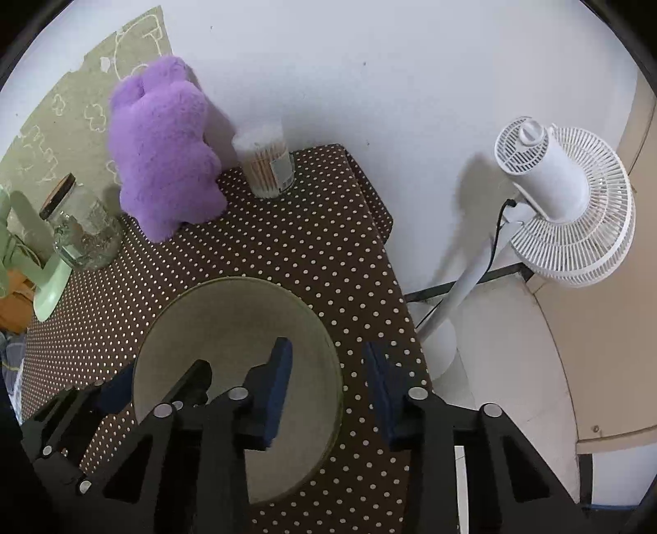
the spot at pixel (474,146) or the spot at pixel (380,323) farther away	spot at pixel (474,146)
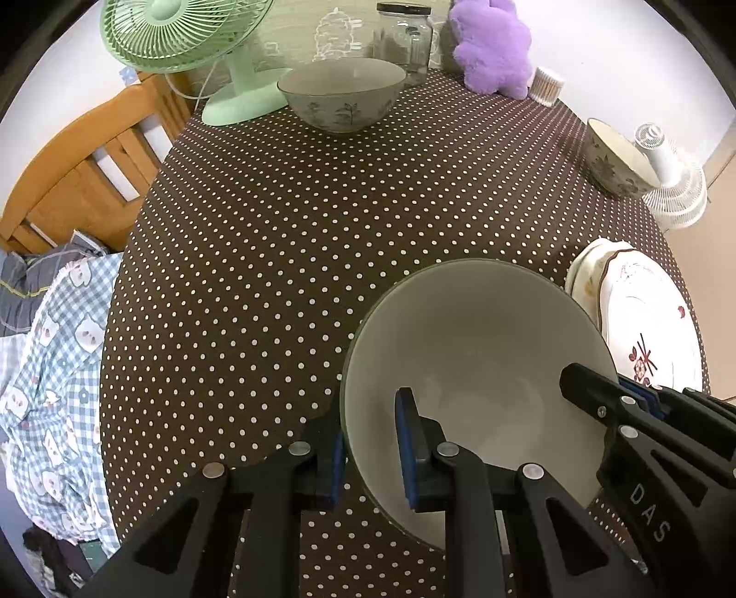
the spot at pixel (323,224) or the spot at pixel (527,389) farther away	spot at pixel (323,224)
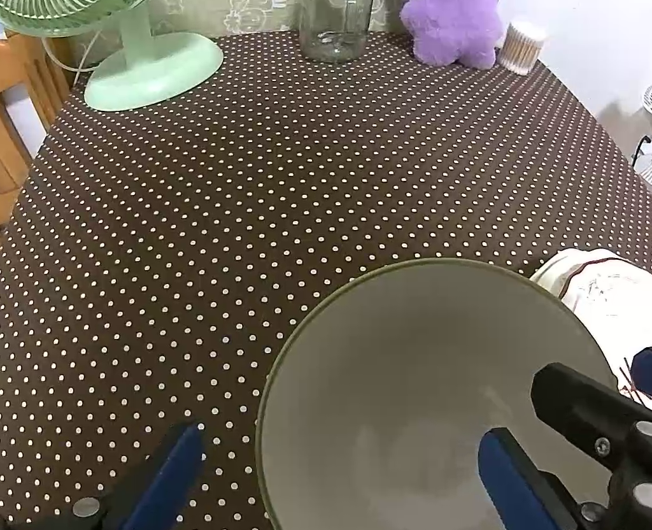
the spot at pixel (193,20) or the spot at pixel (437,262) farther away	spot at pixel (193,20)
